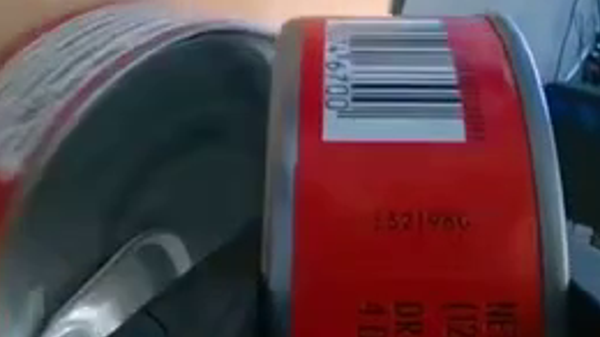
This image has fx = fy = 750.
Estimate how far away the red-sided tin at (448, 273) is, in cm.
8.1
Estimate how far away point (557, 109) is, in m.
2.753
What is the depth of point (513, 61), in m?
0.098
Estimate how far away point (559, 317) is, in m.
0.081
